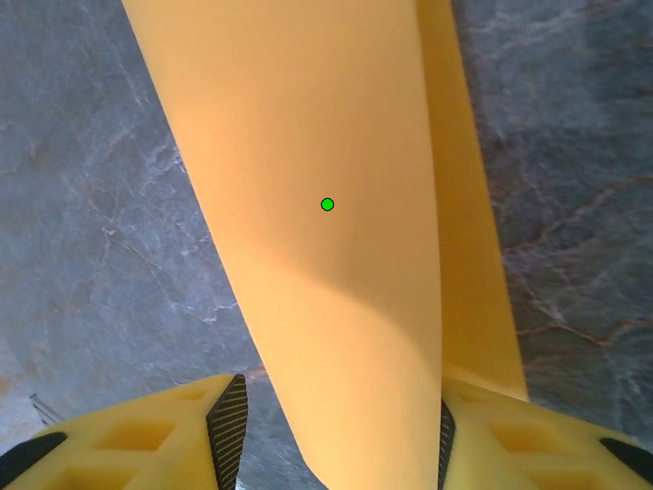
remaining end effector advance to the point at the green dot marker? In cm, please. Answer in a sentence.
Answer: Measured along the approach axis, the fingertips are short of the point at the green dot marker by 3.0cm.
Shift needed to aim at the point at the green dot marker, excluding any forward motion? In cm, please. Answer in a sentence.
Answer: Getting the TCP in line with the point at the green dot marker takes 0.1cm left and 3.5cm up.
